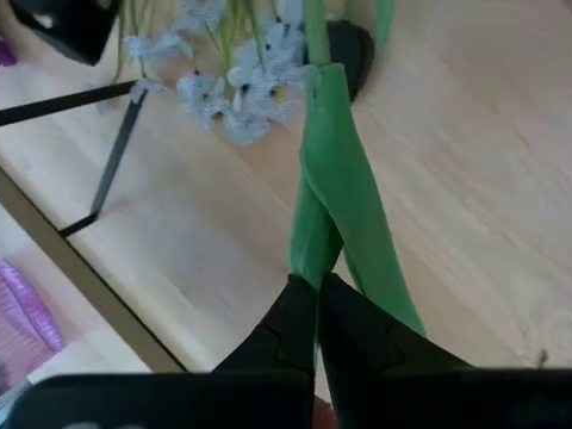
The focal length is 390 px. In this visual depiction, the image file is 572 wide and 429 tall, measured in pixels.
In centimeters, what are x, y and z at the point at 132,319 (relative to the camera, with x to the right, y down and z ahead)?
(-8.2, 5.6, 20.2)

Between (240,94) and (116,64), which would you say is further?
(116,64)

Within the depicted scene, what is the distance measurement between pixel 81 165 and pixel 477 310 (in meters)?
0.392

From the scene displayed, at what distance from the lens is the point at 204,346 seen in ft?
1.456

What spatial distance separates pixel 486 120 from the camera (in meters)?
0.204

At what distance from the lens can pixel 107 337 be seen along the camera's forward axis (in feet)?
0.677

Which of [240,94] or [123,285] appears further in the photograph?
[123,285]

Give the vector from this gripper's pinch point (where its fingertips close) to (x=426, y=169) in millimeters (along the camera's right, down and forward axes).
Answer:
(76, -47, 122)

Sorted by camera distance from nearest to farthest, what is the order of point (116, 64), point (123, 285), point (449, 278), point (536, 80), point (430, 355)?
point (430, 355) < point (536, 80) < point (449, 278) < point (116, 64) < point (123, 285)

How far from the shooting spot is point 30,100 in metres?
0.395

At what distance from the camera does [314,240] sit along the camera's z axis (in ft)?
0.293

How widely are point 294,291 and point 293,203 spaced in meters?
0.200

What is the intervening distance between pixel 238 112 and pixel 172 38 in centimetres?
9.1

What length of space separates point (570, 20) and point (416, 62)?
66 mm

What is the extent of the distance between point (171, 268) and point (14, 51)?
26.6 centimetres

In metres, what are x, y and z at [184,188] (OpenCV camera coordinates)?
(-0.091, -0.023, 0.343)

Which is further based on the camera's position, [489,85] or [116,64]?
[116,64]

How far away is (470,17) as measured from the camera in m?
0.189

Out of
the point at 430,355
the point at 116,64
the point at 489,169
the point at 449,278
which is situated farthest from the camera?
the point at 116,64

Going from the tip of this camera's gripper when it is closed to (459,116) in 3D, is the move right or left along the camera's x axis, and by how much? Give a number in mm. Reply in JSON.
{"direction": "right", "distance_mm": 86}

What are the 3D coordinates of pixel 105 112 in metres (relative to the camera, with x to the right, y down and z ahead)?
(-0.166, -0.094, 0.349)

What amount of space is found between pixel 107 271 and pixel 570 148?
0.474 metres

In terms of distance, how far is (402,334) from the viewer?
0.227 ft

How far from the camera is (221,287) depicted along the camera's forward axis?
37.9 centimetres

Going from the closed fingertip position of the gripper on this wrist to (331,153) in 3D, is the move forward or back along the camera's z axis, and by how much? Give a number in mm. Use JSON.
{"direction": "back", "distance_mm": 25}

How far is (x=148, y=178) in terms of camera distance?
36.0 centimetres

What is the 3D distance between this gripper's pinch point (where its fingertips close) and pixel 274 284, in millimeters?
234
